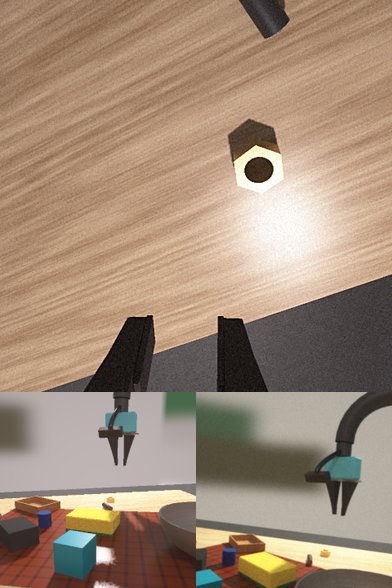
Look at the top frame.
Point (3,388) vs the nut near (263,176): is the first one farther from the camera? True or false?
true
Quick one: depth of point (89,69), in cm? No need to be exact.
21 centimeters
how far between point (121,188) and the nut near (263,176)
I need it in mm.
86 millimeters
